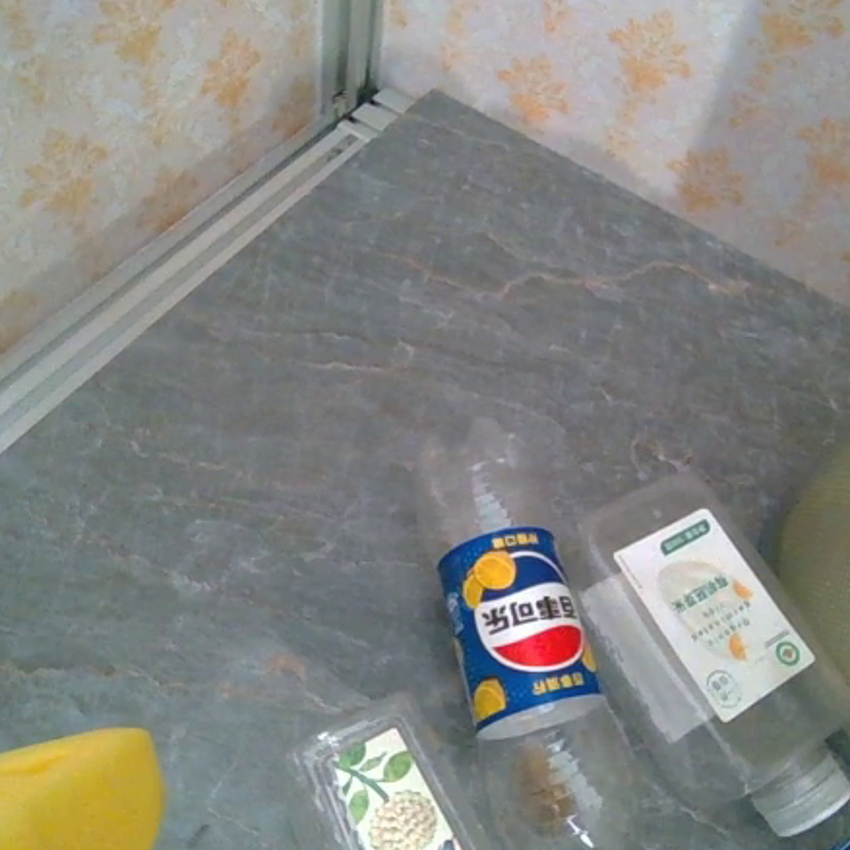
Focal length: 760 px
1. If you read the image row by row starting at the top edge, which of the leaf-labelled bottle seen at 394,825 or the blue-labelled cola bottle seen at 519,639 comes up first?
The blue-labelled cola bottle
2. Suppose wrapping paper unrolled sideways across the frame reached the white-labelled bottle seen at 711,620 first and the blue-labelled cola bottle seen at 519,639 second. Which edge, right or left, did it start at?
Right
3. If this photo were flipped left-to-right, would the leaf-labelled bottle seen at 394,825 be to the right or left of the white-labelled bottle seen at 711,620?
Right
